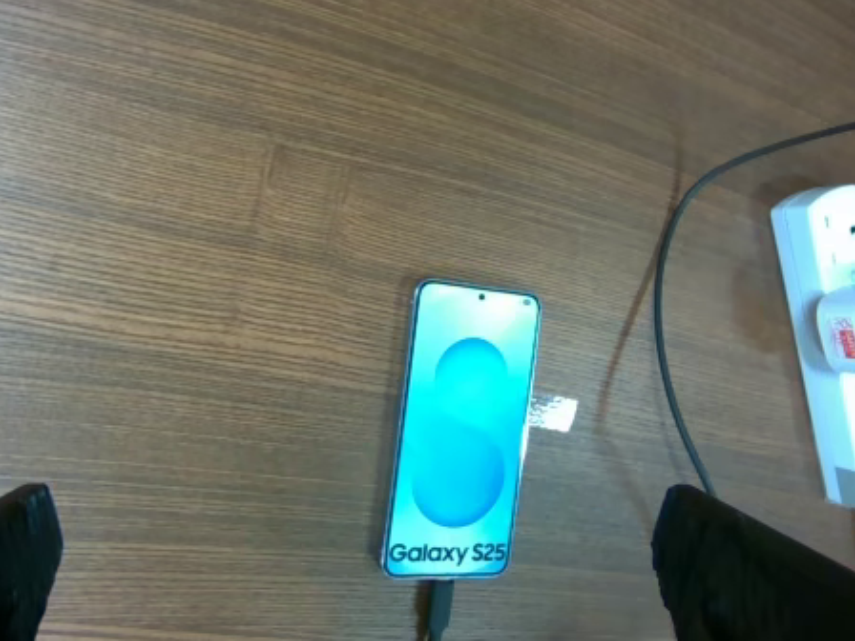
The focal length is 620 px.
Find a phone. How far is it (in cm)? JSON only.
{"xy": [474, 327], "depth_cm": 30.9}
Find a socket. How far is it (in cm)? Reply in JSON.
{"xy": [827, 243], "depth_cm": 36.7}
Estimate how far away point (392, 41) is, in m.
0.30
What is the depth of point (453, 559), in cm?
30.8
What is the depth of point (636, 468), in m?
0.36
